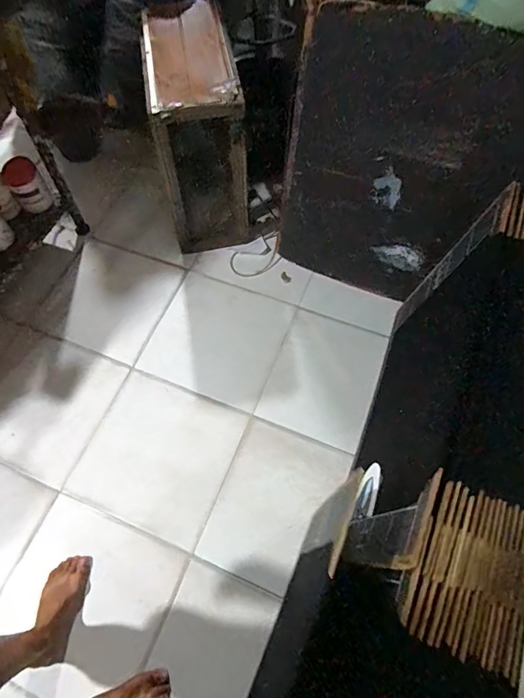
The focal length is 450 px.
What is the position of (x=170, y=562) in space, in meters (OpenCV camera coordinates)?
(-0.238, 0.549, 1.176)

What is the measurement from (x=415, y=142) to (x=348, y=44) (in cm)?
30.1

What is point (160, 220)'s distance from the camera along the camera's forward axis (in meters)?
1.552

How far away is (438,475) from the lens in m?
0.692

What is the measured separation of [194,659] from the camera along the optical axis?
1.074 m

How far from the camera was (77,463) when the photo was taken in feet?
4.165

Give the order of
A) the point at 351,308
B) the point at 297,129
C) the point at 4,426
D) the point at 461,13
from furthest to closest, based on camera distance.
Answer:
the point at 351,308 > the point at 4,426 > the point at 297,129 > the point at 461,13

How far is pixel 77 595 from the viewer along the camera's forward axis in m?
1.095

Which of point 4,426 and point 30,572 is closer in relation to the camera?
point 30,572

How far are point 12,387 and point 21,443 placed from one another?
0.582 feet

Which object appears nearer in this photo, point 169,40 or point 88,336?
point 169,40

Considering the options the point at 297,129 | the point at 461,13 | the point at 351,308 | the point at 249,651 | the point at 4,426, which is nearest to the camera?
the point at 461,13

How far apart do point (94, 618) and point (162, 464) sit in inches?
15.59

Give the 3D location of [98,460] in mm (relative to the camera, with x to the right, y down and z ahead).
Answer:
(-471, 318, 1288)

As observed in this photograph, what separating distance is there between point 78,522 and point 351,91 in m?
1.314

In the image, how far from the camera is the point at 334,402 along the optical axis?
1.357m

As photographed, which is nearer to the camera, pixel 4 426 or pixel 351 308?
pixel 4 426

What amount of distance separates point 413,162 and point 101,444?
1165 mm

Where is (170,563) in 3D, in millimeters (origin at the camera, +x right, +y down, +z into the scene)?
(-238, 551, 1174)

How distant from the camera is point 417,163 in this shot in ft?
3.966

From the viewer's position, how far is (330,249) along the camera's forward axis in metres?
1.470

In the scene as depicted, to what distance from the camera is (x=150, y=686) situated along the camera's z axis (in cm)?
103.2

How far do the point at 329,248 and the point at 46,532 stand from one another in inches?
46.03
